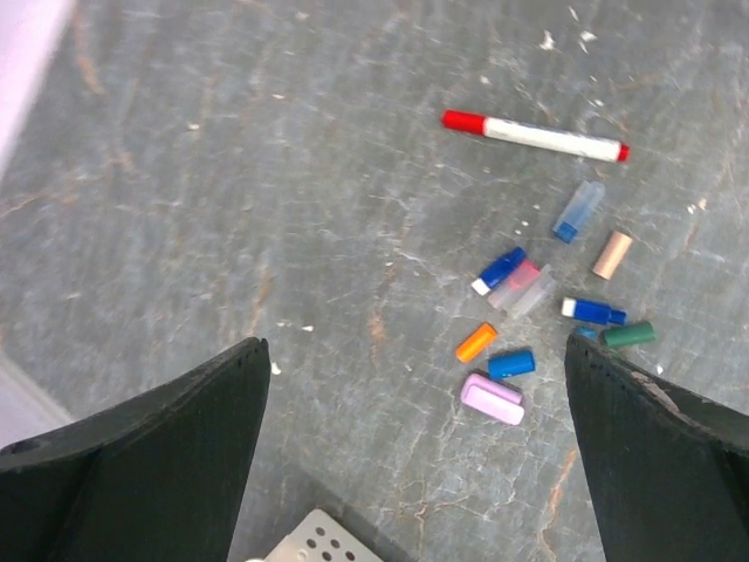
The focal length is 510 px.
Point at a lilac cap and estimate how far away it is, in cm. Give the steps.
Location: (488, 397)
Opposite edges: (463, 385), (523, 413)
Span in the image = √((523 - 463)² + (413 - 385)²) = 66 px
True span ≈ 4.5 cm
Depth = focal length × true span / span in the image = 510 × 4.5 / 66 = 34.8 cm
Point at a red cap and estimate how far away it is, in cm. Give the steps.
Location: (464, 122)
Opposite edges: (443, 118), (483, 125)
Span in the image = √((483 - 443)² + (125 - 118)²) = 41 px
True span ≈ 2.8 cm
Depth = focal length × true span / span in the image = 510 × 2.8 / 41 = 34.8 cm
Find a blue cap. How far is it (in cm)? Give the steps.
Location: (515, 363)
Opposite edges: (488, 370), (534, 359)
Span in the image = √((534 - 488)² + (370 - 359)²) = 47 px
True span ≈ 3.3 cm
Depth = focal length × true span / span in the image = 510 × 3.3 / 47 = 35.8 cm
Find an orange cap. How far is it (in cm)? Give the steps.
Location: (485, 334)
Opposite edges: (460, 359), (492, 327)
Span in the image = √((492 - 460)² + (359 - 327)²) = 45 px
True span ≈ 3.2 cm
Depth = focal length × true span / span in the image = 510 × 3.2 / 45 = 36.3 cm
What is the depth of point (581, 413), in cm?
13.3
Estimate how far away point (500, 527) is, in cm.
37.9
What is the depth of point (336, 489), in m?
0.411
